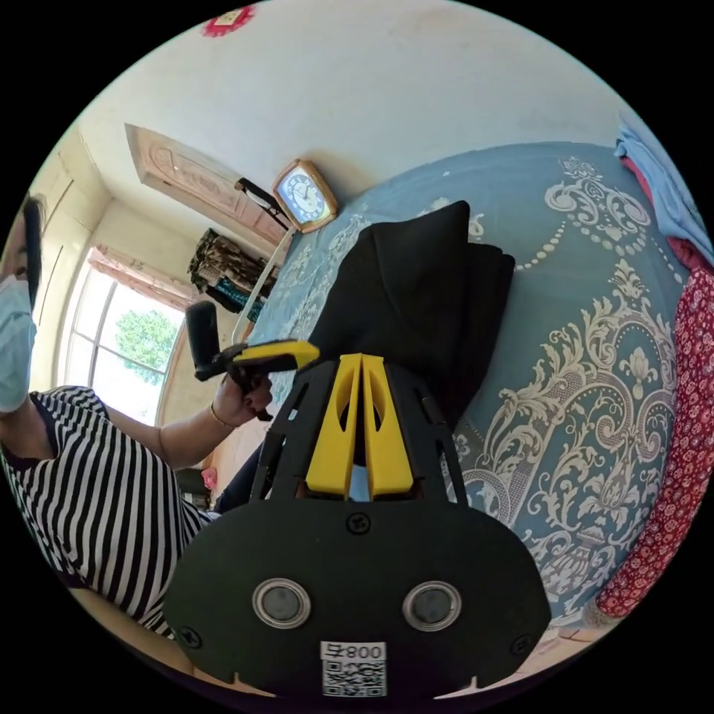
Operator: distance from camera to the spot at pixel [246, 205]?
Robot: roughly 1112 millimetres
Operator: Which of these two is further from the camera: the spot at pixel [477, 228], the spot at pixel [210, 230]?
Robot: the spot at pixel [210, 230]
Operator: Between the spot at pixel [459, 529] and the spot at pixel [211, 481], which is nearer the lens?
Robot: the spot at pixel [459, 529]
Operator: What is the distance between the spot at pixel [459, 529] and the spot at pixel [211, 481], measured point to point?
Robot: roughly 3285 millimetres
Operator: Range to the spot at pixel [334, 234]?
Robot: roughly 698 millimetres
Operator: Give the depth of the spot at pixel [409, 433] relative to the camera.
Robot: roughly 74 millimetres
